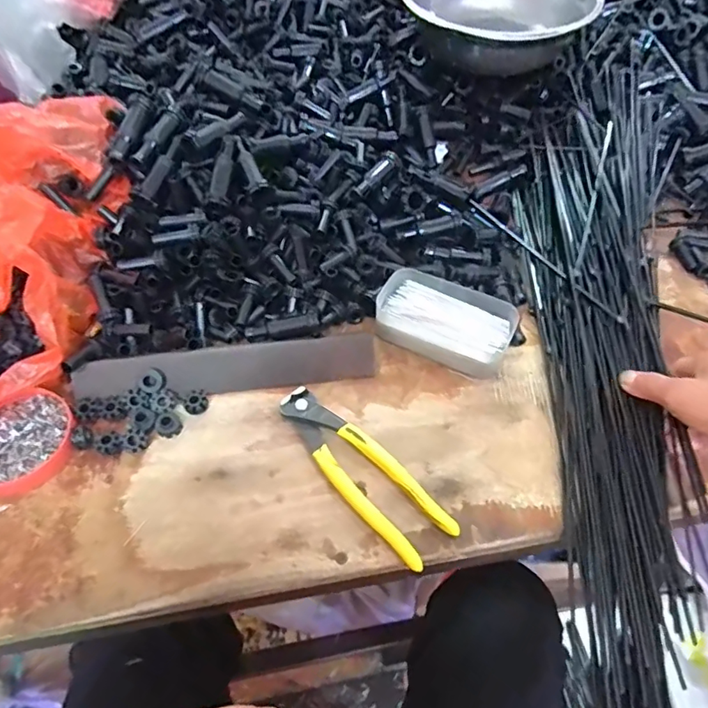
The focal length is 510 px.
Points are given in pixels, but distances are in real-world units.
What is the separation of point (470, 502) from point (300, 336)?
0.195 m

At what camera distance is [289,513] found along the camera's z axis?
37.1 cm

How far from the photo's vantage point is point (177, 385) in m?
0.427

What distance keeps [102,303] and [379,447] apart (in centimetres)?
25.3

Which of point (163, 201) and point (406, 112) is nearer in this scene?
point (163, 201)

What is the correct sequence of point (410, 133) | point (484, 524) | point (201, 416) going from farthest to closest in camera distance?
point (410, 133) > point (201, 416) > point (484, 524)

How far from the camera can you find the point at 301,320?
1.456ft

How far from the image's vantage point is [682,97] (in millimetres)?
642

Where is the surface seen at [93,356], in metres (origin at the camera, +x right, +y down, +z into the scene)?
(-0.208, 0.004, 0.426)

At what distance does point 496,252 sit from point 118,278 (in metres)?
0.348

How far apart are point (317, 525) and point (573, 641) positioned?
0.868 metres

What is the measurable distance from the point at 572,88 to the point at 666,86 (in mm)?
138

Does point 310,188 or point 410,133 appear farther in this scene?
point 410,133

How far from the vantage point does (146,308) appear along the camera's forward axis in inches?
17.57

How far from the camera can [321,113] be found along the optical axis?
562mm

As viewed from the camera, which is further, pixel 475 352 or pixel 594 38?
pixel 594 38

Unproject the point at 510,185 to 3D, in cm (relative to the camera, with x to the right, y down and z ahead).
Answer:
(17.4, -18.2, 57.5)

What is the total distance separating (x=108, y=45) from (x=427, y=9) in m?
0.363

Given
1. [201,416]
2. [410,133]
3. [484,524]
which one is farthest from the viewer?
[410,133]

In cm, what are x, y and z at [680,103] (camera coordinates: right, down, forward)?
(38.9, -29.4, 61.8)

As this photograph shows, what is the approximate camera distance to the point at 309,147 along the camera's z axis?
0.518 m

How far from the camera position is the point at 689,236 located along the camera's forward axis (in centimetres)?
54.0

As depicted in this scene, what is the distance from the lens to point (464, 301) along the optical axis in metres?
0.470
